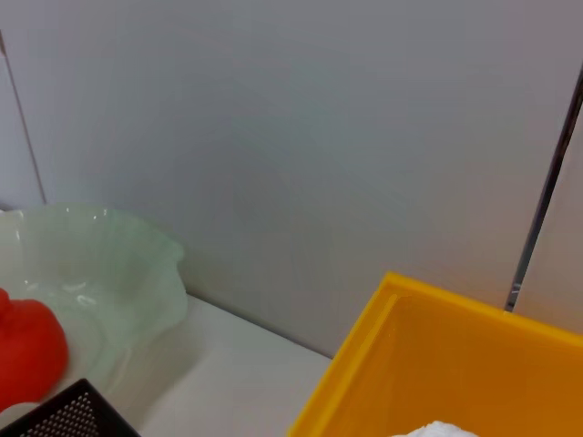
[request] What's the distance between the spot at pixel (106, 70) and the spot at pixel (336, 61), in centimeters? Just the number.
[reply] 17.8
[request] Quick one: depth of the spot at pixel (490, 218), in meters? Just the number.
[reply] 0.289
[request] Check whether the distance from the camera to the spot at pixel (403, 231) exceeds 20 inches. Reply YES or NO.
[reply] NO
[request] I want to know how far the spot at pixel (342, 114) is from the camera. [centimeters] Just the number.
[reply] 30.3
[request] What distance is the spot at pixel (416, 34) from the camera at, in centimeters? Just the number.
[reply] 26.2
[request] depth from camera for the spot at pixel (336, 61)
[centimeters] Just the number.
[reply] 29.0
